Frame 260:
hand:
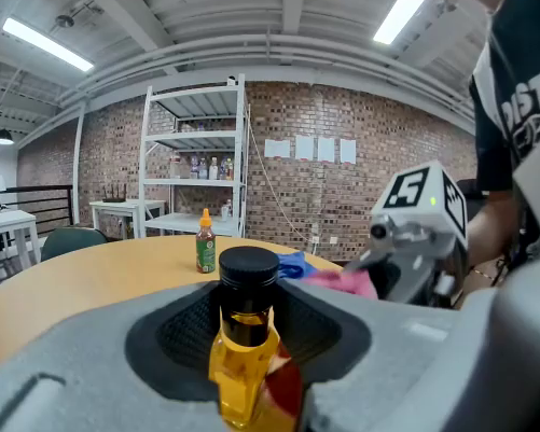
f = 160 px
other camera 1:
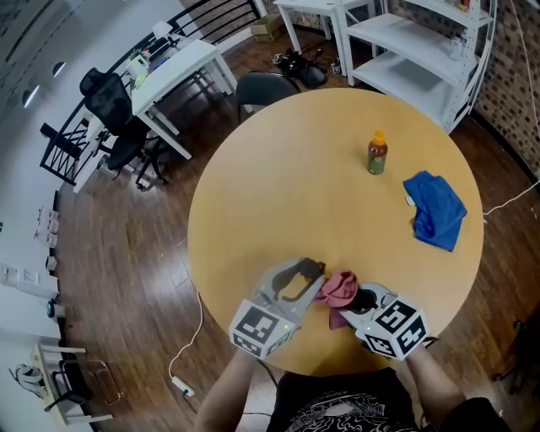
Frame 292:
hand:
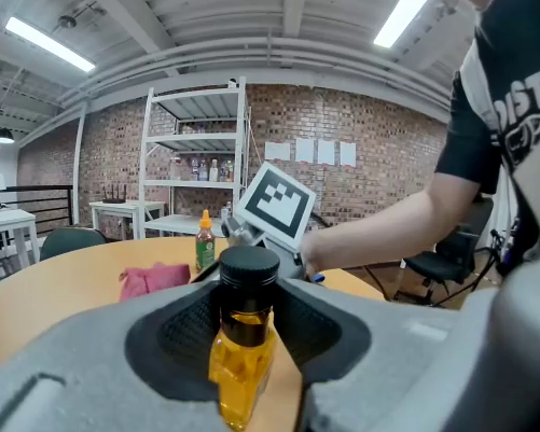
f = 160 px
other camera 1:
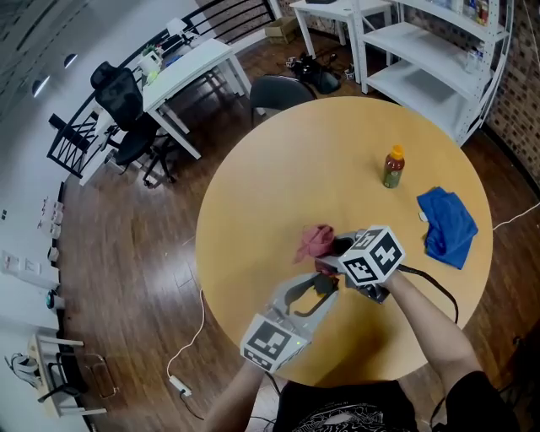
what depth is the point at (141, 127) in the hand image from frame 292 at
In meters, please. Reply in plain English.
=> Relative to the camera, the point at (141, 127) in the hand image from frame 292 sits at a depth of 1.7 m.
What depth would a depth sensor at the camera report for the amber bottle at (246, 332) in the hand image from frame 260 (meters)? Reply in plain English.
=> The camera's distance to the amber bottle at (246, 332) in the hand image from frame 260 comes out to 0.1 m.
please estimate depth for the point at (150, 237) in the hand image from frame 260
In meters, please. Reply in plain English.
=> The camera's distance to the point at (150, 237) in the hand image from frame 260 comes out to 0.6 m.
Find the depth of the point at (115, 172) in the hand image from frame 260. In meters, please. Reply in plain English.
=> Measured from the camera, the point at (115, 172) in the hand image from frame 260 is 1.8 m away.
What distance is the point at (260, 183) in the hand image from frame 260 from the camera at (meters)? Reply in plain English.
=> The estimated depth of the point at (260, 183) in the hand image from frame 260 from the camera is 1.9 m.
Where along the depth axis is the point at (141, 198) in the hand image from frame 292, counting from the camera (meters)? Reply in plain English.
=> The point at (141, 198) in the hand image from frame 292 appears at a camera distance of 1.3 m.
